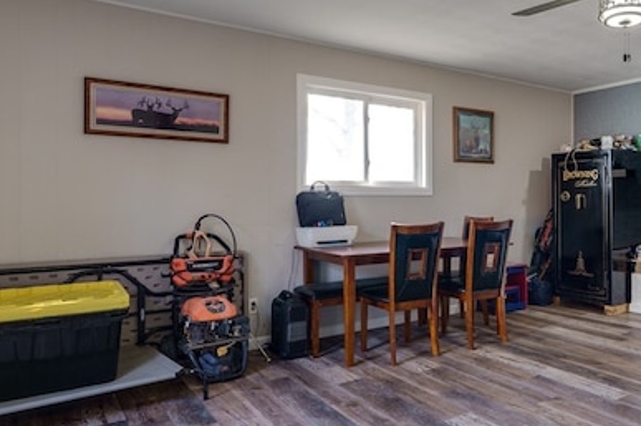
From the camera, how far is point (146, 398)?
127 inches

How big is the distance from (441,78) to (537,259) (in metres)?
2.37

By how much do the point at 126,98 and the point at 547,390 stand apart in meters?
3.32

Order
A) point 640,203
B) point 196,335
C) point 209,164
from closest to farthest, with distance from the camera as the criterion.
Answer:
point 196,335 < point 209,164 < point 640,203

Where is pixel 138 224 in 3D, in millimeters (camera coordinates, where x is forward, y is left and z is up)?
(3772, 1227, -81)

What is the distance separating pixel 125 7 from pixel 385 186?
8.03 feet

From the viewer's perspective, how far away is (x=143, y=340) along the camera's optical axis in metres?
3.63

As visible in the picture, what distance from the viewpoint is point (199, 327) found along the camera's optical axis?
11.0 feet

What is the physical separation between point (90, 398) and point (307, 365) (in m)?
1.33

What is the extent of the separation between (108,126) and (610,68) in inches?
182

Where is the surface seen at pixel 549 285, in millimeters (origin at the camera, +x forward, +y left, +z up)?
(5398, -2504, -797)

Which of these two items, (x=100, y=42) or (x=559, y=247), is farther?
(x=559, y=247)

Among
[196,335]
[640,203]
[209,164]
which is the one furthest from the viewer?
[640,203]

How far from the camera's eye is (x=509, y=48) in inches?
173

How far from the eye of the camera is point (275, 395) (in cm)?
316

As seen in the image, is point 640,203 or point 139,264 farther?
point 640,203

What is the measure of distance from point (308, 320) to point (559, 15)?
9.45ft

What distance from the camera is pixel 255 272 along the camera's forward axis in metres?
4.16

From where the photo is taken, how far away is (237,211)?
4.11m

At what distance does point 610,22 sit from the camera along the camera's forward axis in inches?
103

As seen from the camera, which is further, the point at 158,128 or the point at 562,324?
the point at 562,324

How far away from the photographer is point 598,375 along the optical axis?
318 cm

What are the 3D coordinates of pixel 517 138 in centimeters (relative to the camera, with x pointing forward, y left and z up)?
(565, -224, 85)
